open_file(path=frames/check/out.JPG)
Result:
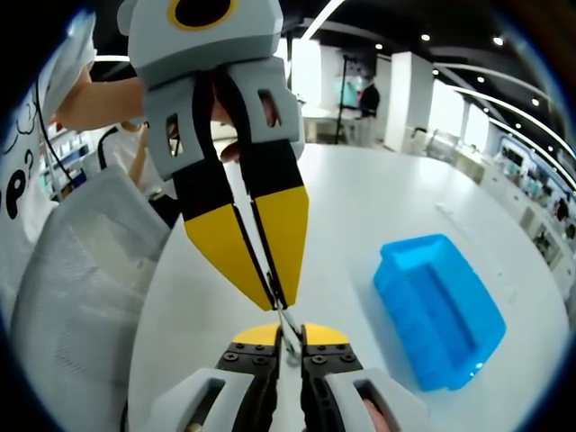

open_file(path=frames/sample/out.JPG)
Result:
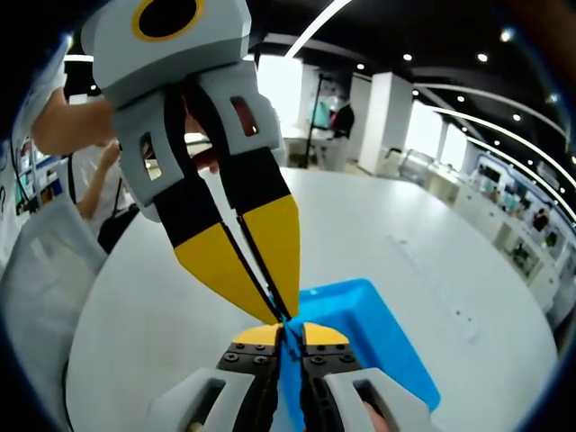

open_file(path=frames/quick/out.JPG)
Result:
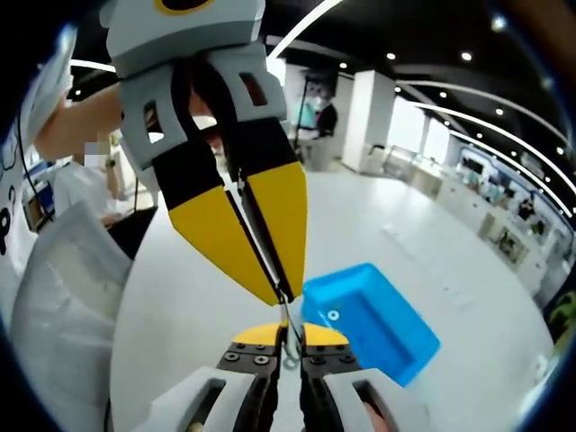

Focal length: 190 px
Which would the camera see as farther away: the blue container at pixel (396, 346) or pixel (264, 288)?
the blue container at pixel (396, 346)
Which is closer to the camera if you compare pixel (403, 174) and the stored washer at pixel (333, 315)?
the stored washer at pixel (333, 315)
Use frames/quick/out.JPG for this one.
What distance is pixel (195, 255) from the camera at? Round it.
about 32 centimeters
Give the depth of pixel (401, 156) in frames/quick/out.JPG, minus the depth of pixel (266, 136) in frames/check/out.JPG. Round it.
206 centimeters
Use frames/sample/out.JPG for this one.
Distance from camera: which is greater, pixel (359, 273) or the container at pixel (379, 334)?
pixel (359, 273)
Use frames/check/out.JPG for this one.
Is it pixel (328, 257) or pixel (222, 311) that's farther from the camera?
pixel (328, 257)
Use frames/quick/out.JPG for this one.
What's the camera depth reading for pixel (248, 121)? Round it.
about 6 centimeters
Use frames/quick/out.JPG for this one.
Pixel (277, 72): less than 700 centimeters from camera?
yes
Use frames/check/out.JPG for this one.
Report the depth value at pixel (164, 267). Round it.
about 23 centimeters
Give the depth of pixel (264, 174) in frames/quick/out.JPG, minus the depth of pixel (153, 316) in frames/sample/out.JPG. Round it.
-11 centimeters
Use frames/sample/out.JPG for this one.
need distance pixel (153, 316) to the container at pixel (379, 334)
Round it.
about 28 centimeters
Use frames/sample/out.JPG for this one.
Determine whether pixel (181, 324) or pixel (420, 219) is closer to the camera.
pixel (181, 324)
